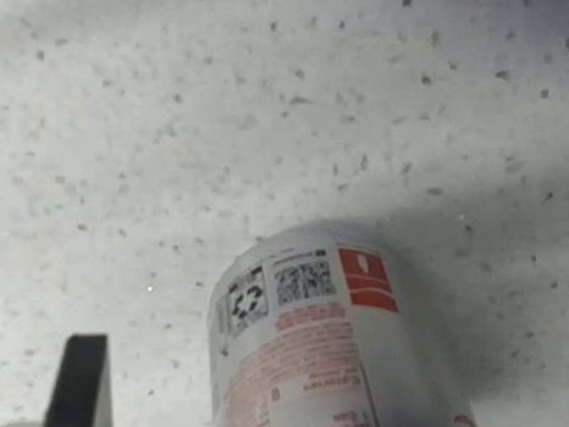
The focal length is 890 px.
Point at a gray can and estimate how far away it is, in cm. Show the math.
Location: (304, 386)
Endpoints: (212, 404), (462, 388)
Size in the image = √((462 - 212)² + (404 - 388)²) = 251 px
True size ≈ 5.3 cm
Distance = focal length · true size / size in the image = 890 · 5.3 / 251 = 18.8 cm
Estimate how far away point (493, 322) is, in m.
0.245
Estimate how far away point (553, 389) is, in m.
0.258
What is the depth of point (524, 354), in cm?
25.1
